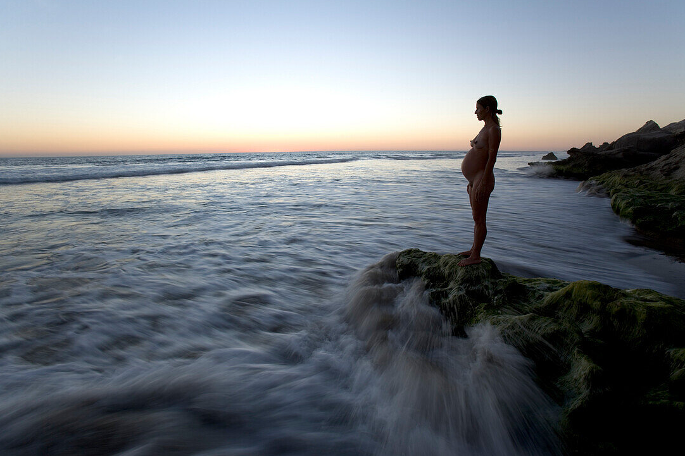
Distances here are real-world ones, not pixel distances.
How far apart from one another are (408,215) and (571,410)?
8032 millimetres

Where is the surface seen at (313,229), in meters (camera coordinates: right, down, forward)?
(-0.74, 0.03, 8.35)

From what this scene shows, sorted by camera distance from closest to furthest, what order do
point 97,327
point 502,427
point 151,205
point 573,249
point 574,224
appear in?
point 502,427 → point 97,327 → point 573,249 → point 574,224 → point 151,205

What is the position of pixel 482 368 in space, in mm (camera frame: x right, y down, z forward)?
(1095, 1097, 2576)

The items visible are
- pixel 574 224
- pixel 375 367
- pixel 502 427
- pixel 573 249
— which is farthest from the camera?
pixel 574 224

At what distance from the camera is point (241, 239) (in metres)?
7.36

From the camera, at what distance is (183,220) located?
9.14 metres

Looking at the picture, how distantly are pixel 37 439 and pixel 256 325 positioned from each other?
1.92 meters

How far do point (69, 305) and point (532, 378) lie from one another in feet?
16.2

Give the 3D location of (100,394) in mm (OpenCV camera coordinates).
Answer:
(-1936, 1331, 2650)

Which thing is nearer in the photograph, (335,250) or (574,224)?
(335,250)

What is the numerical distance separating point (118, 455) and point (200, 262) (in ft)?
12.5

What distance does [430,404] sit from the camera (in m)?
2.49

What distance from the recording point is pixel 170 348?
11.0ft

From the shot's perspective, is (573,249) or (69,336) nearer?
(69,336)

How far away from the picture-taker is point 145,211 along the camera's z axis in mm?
10331

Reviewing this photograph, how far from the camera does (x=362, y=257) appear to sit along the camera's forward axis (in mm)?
6091

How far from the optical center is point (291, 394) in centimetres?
276

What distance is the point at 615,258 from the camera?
5831 millimetres

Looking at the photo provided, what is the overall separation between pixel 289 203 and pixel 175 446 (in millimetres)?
10568

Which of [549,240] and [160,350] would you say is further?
[549,240]

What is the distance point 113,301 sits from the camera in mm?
4162

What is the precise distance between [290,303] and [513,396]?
108 inches
